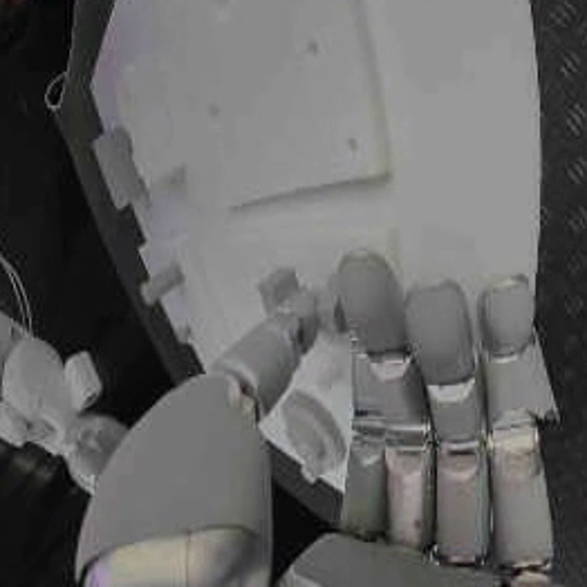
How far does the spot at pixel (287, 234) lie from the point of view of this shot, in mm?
The camera sees the spot at pixel (287, 234) at a depth of 147 millimeters.
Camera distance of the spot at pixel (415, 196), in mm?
From where the picture was taken, the spot at pixel (415, 196) is about 102 millimeters away.
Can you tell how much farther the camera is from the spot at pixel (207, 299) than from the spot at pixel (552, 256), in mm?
The depth gap between the spot at pixel (552, 256) and the farther spot at pixel (207, 299) is 178 millimeters.
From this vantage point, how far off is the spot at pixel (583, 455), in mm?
The distance between the lens and the spot at pixel (583, 455) is 83 millimeters.
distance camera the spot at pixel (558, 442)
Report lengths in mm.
The camera is separated from the spot at pixel (558, 442) by 91 millimeters.
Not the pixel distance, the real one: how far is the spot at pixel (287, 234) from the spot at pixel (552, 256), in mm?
The segment joining the spot at pixel (287, 234) and the spot at pixel (552, 256) has a length of 111 millimeters.
